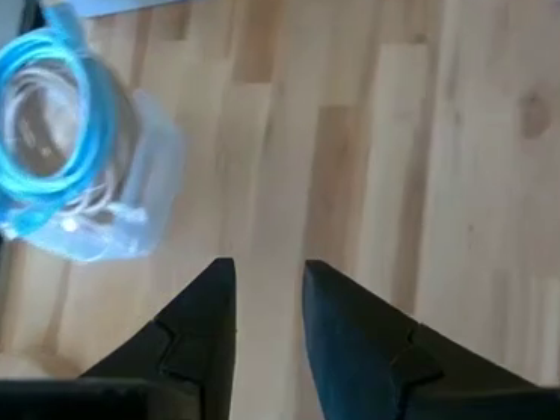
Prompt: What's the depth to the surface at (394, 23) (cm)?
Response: 39.9

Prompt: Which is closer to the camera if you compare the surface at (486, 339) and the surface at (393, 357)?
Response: surface at (393, 357)

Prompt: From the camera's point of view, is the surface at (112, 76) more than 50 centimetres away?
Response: no

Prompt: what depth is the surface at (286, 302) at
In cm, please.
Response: 39.0

